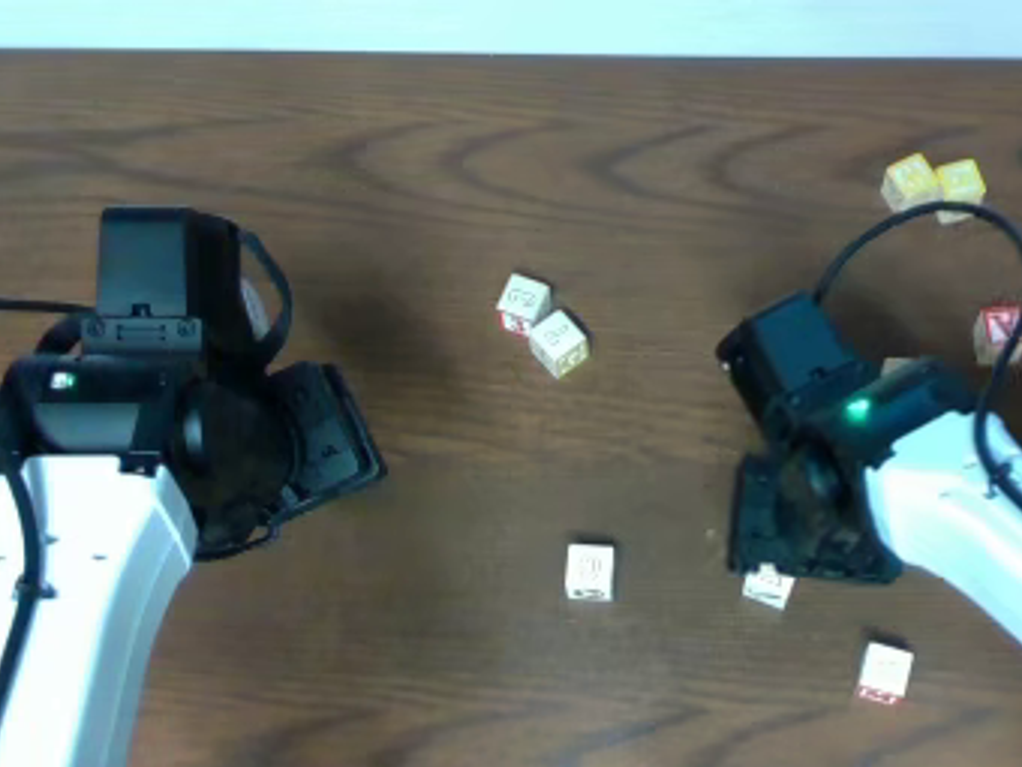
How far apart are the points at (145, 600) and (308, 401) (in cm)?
21.5
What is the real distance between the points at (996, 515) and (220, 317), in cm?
34.7
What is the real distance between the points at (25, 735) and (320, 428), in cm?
28.5
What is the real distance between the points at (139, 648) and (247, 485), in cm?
15.6
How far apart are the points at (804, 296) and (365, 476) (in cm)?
24.4
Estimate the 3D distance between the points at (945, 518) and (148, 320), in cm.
34.7
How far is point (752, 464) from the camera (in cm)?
81.5
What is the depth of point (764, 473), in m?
0.81
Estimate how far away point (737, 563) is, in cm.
82.9
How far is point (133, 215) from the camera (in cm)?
58.1
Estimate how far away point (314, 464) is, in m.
0.70
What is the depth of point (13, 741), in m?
0.44
